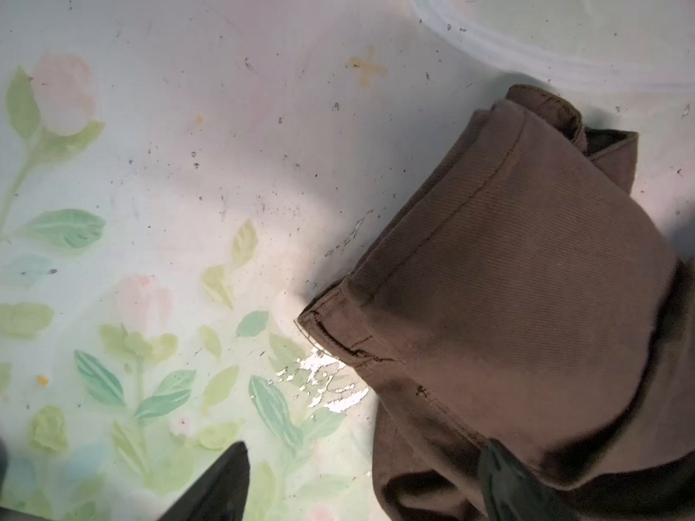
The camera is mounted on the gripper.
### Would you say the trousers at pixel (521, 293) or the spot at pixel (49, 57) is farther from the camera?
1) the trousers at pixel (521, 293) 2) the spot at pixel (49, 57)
2

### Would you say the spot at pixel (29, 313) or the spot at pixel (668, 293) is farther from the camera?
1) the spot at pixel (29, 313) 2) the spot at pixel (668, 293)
1

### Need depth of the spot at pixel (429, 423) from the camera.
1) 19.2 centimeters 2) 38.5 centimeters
1

